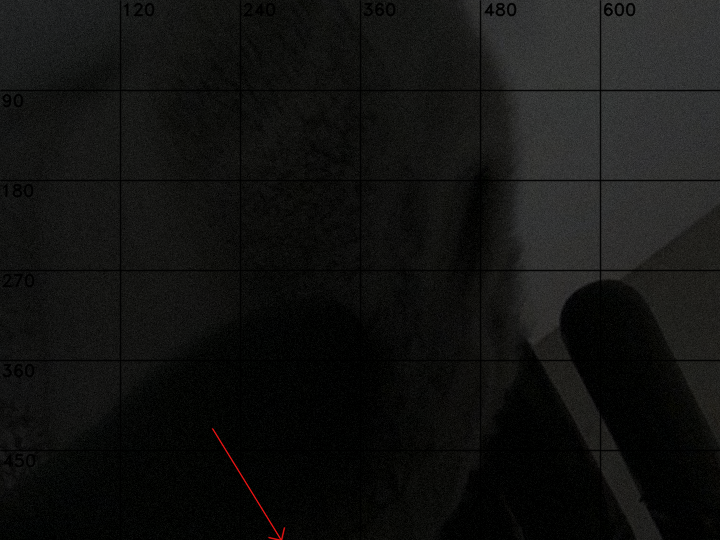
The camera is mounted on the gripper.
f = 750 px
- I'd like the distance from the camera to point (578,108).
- 47 centimetres
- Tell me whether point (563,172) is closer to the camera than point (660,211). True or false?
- true
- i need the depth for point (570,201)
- 56 centimetres
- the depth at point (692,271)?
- 69 centimetres
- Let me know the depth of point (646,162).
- 56 centimetres
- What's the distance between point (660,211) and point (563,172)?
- 17 centimetres
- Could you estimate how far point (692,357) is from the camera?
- 67 centimetres
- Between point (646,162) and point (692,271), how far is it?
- 19 centimetres
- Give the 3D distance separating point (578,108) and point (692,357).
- 32 centimetres
